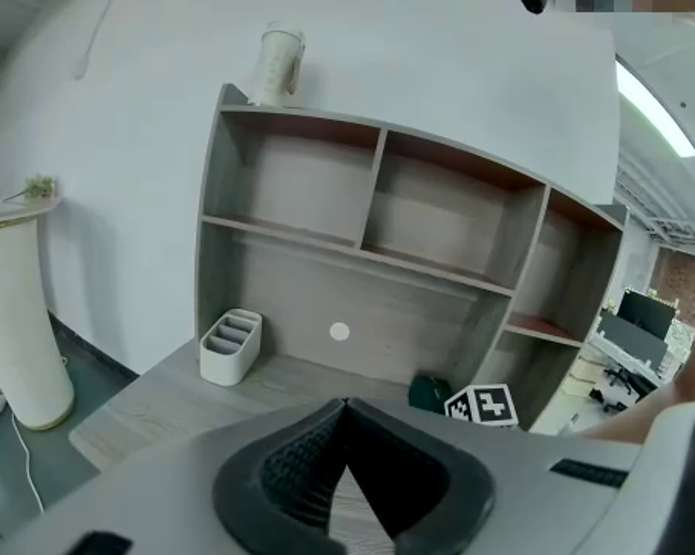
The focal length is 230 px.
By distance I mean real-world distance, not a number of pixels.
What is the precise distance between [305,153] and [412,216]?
27.9cm

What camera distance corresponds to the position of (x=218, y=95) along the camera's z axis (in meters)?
0.461

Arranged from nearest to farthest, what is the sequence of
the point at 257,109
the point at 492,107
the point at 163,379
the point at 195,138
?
the point at 257,109, the point at 163,379, the point at 492,107, the point at 195,138

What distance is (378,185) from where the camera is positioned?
49.4 centimetres

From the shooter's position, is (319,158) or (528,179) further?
(319,158)

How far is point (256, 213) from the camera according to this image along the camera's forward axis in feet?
1.727

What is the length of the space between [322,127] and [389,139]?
12.8cm

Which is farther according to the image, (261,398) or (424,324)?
(424,324)

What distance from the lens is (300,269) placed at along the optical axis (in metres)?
0.549

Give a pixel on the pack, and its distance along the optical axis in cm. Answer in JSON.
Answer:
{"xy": [429, 392], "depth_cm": 49.6}

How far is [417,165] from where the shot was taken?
1.561 feet

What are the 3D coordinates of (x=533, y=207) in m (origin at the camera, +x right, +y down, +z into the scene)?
(0.356, -0.138, 0.370)

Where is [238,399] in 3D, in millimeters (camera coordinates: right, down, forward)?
(-229, 257, 416)

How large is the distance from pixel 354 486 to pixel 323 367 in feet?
1.067

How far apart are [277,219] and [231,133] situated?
0.216 meters

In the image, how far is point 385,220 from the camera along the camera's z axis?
0.511 meters

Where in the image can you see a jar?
(280, 58)

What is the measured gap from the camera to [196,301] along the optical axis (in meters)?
0.448

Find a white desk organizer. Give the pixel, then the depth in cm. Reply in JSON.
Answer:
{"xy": [227, 346], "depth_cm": 46.4}

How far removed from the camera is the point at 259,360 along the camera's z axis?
0.557 metres
